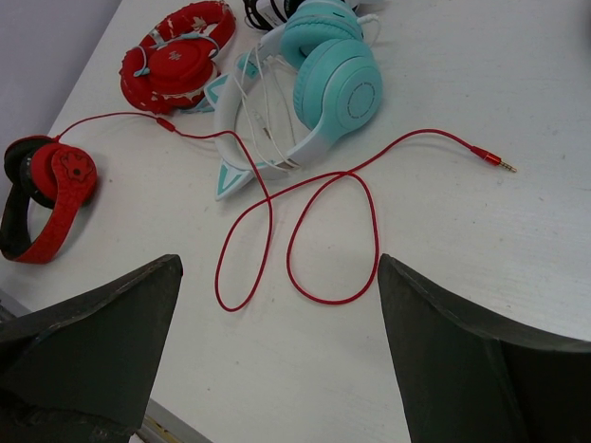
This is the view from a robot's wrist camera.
**Question:** Determine the distance from the point at (247, 189) to the point at (406, 28). I need it in inches.
**Answer:** 9.6

**Question:** Estimate how far from the lens the point at (424, 136) is. I need it in inches.
**Answer:** 13.4

**Question:** Distance of the point at (39, 51) relative to the point at (360, 300)? I need it in inches.
**Answer:** 28.6

**Question:** How far away from the viewer does the point at (546, 320) sit? I need it in inches.
**Answer:** 9.9

**Question:** Can you tell how far the point at (247, 189) is from the camera? I need it in inches.
**Answer:** 16.3

**Question:** Which is nearer to the camera, would you say: the point at (274, 193) or the point at (360, 300)?
**Answer:** point at (360, 300)

